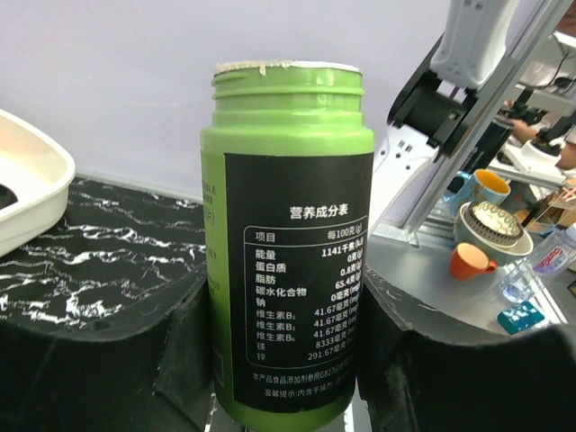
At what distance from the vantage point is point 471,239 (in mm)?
685

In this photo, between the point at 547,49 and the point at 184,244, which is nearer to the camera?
the point at 184,244

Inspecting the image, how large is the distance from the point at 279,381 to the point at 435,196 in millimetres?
675

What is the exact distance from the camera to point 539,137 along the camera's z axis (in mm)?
1127

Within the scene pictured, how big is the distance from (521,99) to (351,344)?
0.775 metres

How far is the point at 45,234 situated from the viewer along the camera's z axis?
0.524 m

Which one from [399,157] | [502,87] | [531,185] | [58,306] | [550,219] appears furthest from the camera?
[550,219]

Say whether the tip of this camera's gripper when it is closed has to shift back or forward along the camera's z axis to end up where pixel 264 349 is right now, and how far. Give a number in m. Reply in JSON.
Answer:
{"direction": "back", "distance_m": 0.054}

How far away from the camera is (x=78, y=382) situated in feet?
0.166

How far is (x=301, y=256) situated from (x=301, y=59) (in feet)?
1.803

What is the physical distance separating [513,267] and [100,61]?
34.31 inches

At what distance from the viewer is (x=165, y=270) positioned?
53.0 cm

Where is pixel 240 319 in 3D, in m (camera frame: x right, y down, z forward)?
(-0.013, 0.028, 0.096)

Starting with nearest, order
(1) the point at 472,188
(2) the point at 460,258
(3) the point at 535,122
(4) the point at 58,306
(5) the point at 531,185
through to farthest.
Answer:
(4) the point at 58,306 < (2) the point at 460,258 < (1) the point at 472,188 < (3) the point at 535,122 < (5) the point at 531,185

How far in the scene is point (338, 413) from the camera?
10.8cm

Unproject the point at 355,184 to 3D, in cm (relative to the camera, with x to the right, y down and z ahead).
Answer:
(1.7, -0.9, 9.1)

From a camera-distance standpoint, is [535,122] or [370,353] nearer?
[370,353]

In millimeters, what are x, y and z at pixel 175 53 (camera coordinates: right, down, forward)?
(-182, -267, 560)

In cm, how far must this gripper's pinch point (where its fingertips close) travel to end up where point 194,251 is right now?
45.2

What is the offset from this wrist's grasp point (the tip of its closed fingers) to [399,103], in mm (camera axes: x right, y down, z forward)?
(133, -157, 269)

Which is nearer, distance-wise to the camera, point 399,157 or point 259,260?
point 259,260

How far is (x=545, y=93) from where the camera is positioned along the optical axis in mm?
676

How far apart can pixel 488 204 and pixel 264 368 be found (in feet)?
2.522

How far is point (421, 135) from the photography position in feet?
1.330

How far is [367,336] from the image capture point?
10.7cm

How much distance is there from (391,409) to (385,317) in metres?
0.022

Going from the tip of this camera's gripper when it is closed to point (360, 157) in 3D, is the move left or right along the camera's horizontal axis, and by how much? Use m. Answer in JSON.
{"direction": "right", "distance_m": 0.020}
